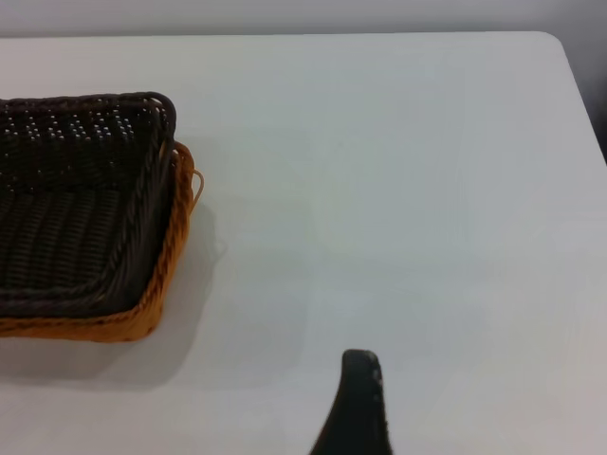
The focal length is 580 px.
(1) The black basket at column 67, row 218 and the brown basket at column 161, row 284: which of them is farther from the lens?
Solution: The black basket
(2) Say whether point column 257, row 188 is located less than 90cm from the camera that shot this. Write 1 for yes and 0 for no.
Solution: 1
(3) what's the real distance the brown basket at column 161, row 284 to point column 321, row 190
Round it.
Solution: Around 21cm
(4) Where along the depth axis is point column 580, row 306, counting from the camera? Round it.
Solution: Around 52cm
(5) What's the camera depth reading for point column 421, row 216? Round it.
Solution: Around 57cm
